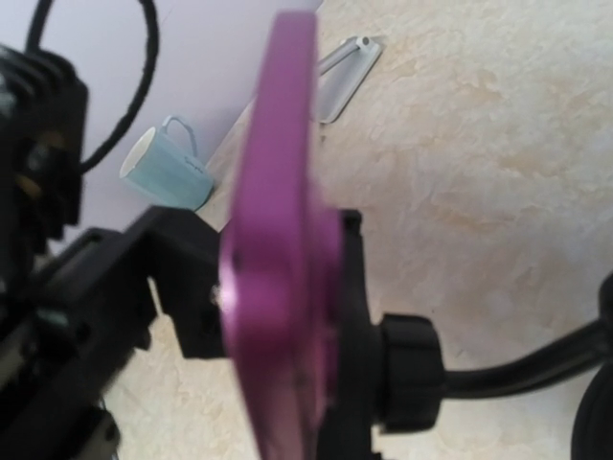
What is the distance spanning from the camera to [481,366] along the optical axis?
0.844 feet

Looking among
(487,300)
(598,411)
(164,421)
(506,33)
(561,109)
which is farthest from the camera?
(164,421)

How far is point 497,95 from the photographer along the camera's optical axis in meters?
0.358

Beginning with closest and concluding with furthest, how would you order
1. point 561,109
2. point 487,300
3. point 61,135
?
point 61,135 < point 487,300 < point 561,109

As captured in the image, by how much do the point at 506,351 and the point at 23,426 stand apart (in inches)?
9.08

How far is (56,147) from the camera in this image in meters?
0.117

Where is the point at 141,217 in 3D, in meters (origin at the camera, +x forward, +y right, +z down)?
(0.190, -0.064, -0.005)

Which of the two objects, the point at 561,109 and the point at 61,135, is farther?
the point at 561,109

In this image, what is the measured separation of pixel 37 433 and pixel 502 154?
31.5cm

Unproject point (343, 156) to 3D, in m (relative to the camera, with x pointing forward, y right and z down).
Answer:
(0.471, 0.041, -0.072)

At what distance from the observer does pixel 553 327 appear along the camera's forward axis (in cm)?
23.8

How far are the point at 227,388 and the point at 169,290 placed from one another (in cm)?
25.0

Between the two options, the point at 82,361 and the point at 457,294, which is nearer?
the point at 82,361

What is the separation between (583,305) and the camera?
23.1 centimetres

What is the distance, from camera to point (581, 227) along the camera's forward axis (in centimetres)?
25.3

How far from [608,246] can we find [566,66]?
15.4 cm

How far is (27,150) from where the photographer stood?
106mm

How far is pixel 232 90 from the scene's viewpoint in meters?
0.781

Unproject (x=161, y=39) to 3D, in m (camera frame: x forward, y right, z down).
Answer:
(0.706, -0.215, -0.292)

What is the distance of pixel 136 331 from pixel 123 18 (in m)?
0.635

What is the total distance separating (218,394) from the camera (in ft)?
1.371

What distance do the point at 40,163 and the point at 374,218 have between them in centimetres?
30.3
